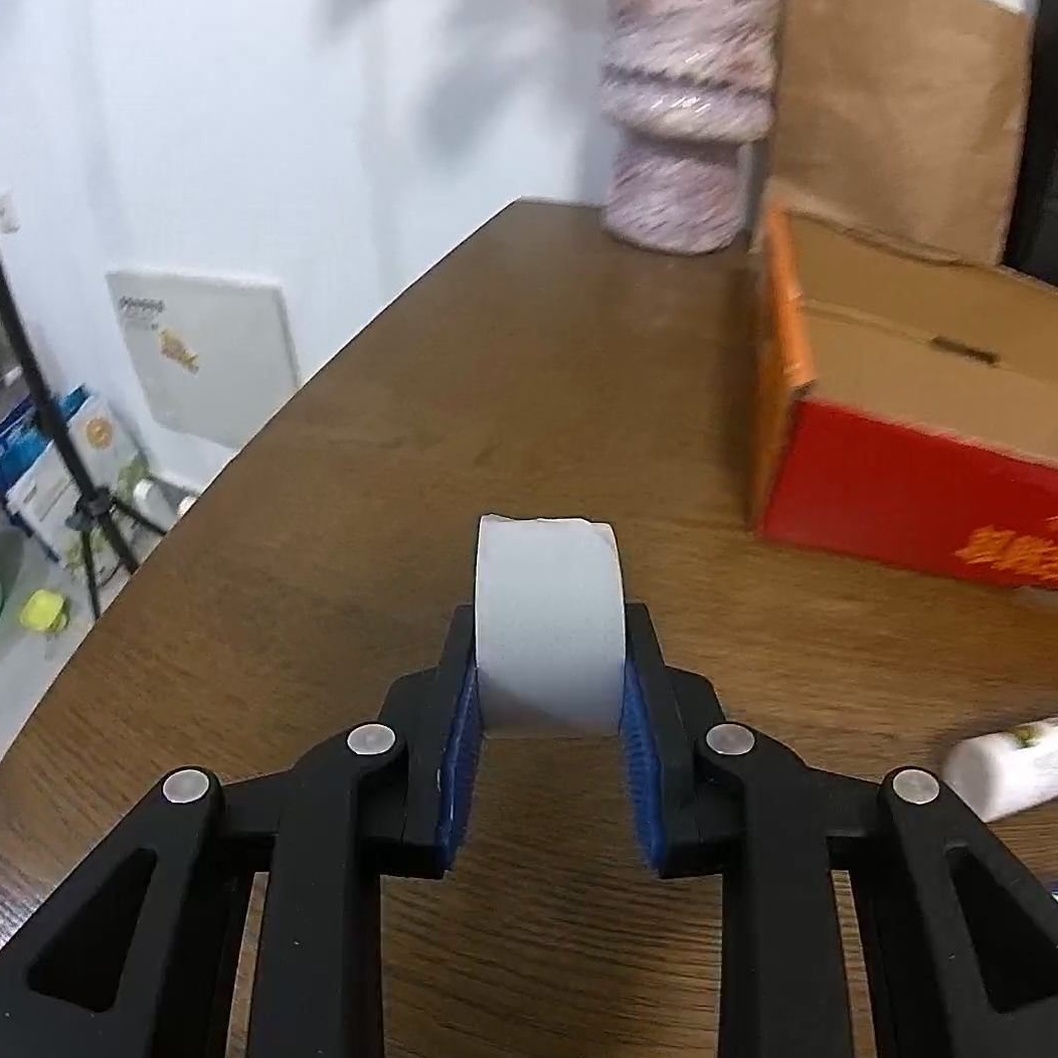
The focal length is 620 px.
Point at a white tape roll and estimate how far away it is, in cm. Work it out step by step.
Position in the image: (550, 614)
Opposite edges: (475, 625), (624, 625)
Size in pixels = 624 - 475 = 149 px
Real size ≈ 2.5 cm
Distance from the camera = focal length * real size / size in pixels = 620 * 2.5 / 149 = 10.4 cm
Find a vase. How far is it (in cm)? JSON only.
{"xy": [690, 56], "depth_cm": 33.6}
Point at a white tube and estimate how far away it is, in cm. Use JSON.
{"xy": [1003, 773], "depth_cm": 12.6}
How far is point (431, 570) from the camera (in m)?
0.218
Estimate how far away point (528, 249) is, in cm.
44.2
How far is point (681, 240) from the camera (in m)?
0.439
